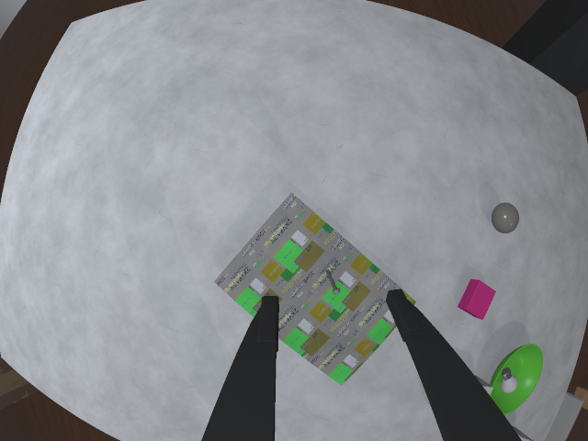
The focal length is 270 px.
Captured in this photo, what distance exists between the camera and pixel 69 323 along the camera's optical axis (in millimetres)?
275

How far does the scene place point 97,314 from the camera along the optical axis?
277 mm

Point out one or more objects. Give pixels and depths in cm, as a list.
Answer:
- block [477, 299]: 25.6 cm
- bolt [333, 283]: 24.9 cm
- ball [505, 218]: 25.2 cm
- bulb [508, 381]: 23.6 cm
- book [308, 289]: 25.4 cm
- bowl [525, 373]: 25.2 cm

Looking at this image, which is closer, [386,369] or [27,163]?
[386,369]

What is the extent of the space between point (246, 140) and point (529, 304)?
46.2cm

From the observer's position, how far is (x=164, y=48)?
316mm

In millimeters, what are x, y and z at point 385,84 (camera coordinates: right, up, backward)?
(120, 178, -306)

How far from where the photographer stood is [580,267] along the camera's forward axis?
27.6 cm

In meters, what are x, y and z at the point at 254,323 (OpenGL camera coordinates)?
(-0.019, -0.051, -0.124)

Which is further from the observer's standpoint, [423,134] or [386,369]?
[423,134]

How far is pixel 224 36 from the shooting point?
0.316 meters

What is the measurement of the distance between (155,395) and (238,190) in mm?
292

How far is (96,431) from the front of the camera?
3.015ft

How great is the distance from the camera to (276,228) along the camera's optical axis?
0.853 feet

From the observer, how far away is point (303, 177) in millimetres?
293

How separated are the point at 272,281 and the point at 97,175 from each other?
28.1 centimetres

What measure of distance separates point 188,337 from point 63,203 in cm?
27.4
